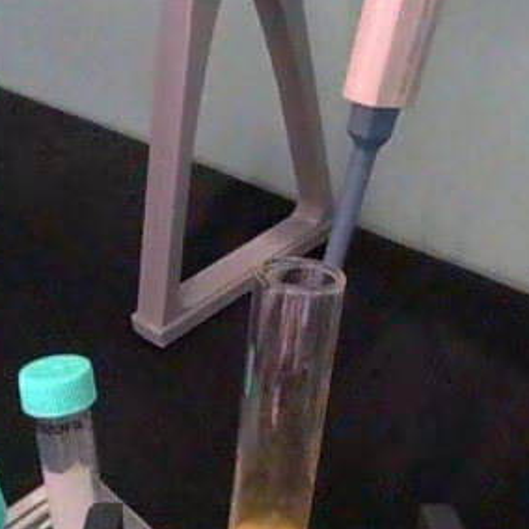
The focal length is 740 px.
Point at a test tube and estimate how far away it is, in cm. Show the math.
Location: (282, 425)
Endpoints: (236, 464), (315, 476)
Size in the image = sqrt((315 - 236)^2 + (476 - 464)^2) = 80 px
Real size ≈ 1.8 cm
Distance from the camera = focal length * real size / size in the image = 740 * 1.8 / 80 = 16.6 cm
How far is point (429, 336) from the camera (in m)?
0.409
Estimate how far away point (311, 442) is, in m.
0.157
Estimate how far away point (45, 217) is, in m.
0.535
